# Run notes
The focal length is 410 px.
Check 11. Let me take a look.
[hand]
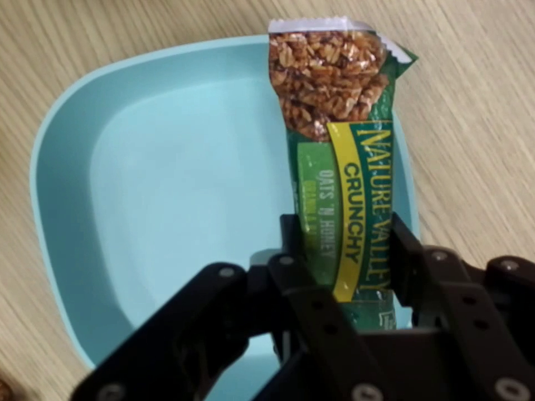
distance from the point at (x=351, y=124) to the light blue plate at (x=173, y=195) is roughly 5 inches
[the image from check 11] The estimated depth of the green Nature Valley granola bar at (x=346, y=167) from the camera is 6 inches.
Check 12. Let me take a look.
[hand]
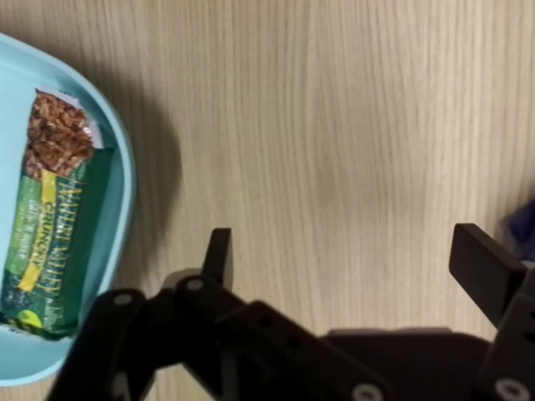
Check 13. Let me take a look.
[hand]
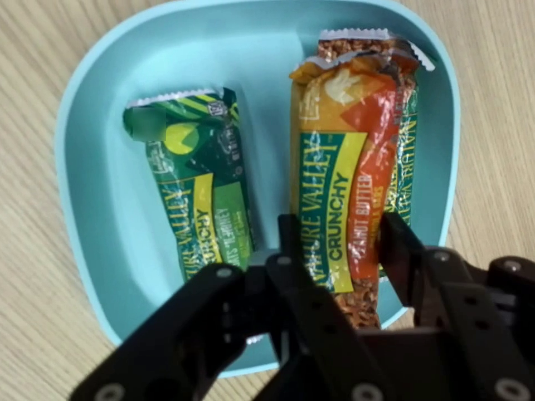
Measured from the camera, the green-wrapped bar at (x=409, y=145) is 8 inches away.
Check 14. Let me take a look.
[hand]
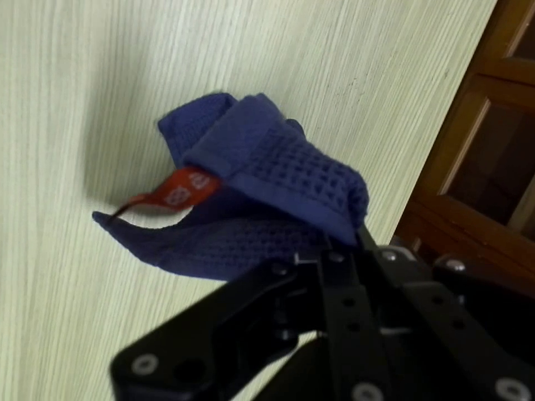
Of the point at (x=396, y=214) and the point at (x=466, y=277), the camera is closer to the point at (x=466, y=277).
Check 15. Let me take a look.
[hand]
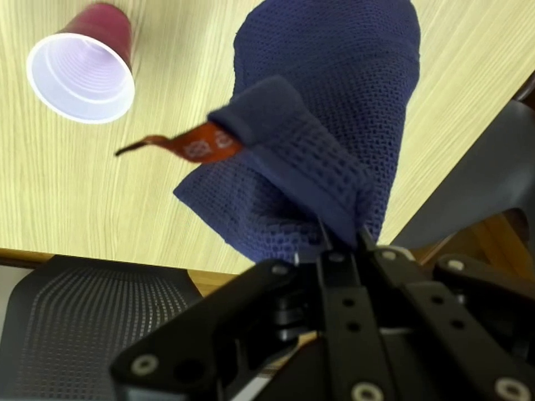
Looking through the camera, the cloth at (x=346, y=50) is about 7 inches away.
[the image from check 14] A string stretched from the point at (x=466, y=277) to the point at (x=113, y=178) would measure 12 inches.
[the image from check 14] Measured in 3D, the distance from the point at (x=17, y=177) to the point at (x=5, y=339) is 6 inches.
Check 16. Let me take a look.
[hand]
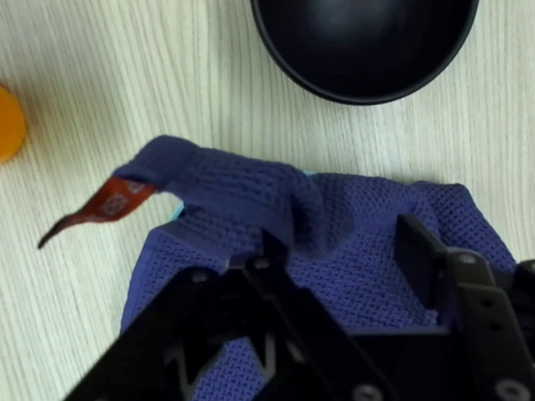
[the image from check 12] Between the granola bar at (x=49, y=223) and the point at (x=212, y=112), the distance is 4 inches.
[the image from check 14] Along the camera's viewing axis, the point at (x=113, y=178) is 14 inches out.
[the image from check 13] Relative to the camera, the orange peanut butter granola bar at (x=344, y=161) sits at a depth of 6 inches.
